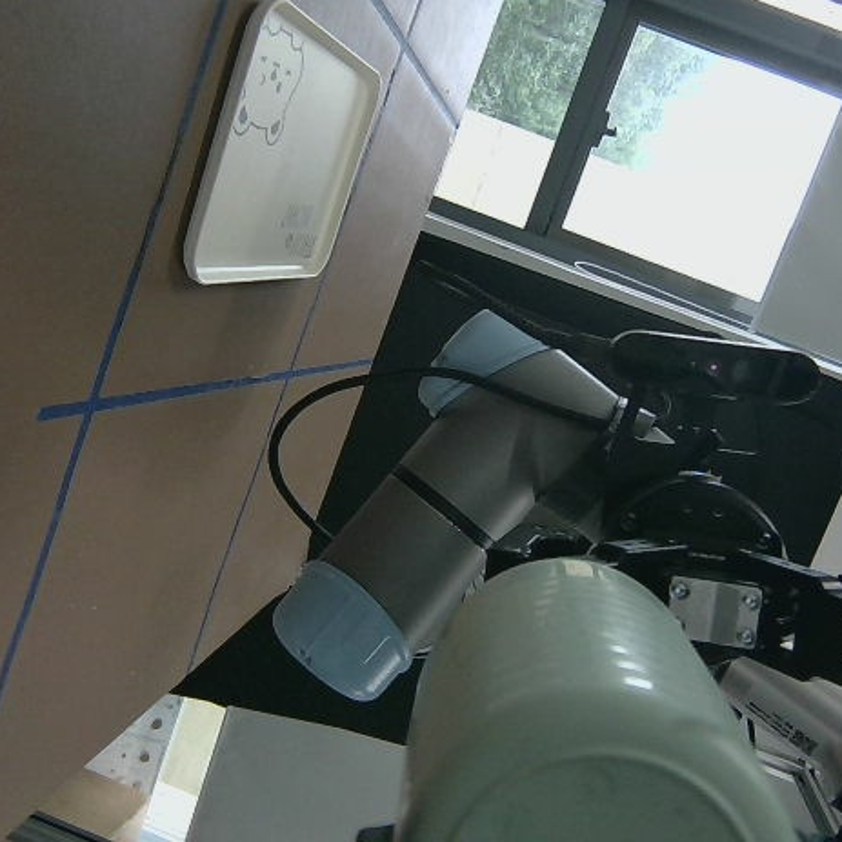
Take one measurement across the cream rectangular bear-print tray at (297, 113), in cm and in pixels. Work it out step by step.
True size: about 22.3 cm
Edge pixels: (248, 281), (322, 30)
Size in pixels = sqrt((322 - 248)^2 + (281 - 30)^2) = 262 px
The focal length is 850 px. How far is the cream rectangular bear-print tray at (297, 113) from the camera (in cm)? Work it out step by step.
Depth = focal length * true size / size in pixels = 850 * 22.3 / 262 = 72.3 cm
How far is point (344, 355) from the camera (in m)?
1.194
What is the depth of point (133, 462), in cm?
68.6
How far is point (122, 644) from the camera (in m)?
0.803
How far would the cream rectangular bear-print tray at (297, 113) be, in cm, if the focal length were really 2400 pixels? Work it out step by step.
Depth = focal length * true size / size in pixels = 2400 * 22.3 / 262 = 204.3 cm
